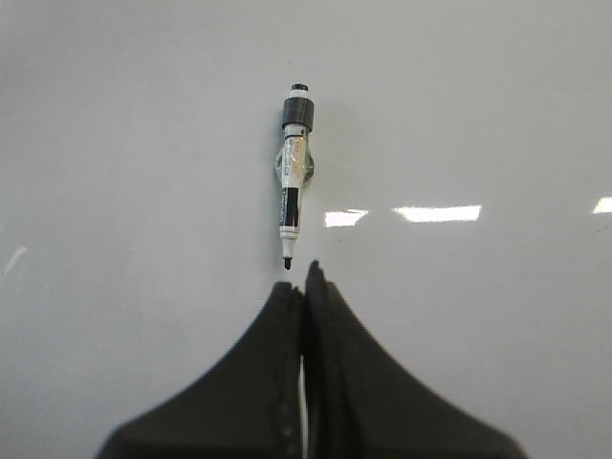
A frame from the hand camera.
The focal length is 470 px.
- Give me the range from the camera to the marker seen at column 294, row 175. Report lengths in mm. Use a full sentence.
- From the viewpoint of this photo, the marker seen at column 294, row 175 is 343 mm away.
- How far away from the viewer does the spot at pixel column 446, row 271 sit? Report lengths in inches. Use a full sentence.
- In camera coordinates, the spot at pixel column 446, row 271 has a depth of 14.1 in.
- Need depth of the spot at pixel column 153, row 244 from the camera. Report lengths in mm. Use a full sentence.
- The spot at pixel column 153, row 244 is at a depth of 359 mm.
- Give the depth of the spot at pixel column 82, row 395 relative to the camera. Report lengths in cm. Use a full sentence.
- From the viewpoint of this photo, the spot at pixel column 82, row 395 is 34.9 cm away.
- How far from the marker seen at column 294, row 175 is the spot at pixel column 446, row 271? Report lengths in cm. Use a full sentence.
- From the spot at pixel column 446, row 271 to the marker seen at column 294, row 175 it is 13.6 cm.
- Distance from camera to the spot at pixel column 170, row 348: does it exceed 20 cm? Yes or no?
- Yes
